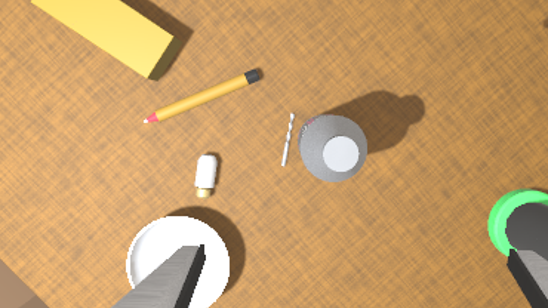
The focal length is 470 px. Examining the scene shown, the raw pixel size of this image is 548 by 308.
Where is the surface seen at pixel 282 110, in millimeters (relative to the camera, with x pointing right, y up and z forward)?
(10, 53, 569)

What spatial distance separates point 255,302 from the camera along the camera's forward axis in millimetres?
591

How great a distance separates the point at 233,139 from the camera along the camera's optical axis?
57.4cm

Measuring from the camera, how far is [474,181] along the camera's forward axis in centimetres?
57.0

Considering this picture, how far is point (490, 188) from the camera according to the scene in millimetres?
571

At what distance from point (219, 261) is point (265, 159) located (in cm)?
13.5

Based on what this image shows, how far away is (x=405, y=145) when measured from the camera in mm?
569

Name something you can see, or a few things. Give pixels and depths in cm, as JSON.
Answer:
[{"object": "plug", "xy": [205, 175], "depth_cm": 55.6}, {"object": "block", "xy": [105, 21], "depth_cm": 52.0}, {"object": "bowl", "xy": [166, 242], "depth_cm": 58.2}, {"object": "bottle", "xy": [333, 148], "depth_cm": 38.9}, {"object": "marker", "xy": [205, 96], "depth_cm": 55.5}]

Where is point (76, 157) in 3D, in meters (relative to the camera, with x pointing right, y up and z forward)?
(-0.237, -0.005, 0.580)

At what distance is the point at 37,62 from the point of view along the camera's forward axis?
1.875 ft

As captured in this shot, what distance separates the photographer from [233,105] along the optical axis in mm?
570

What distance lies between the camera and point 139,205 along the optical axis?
58.4 centimetres
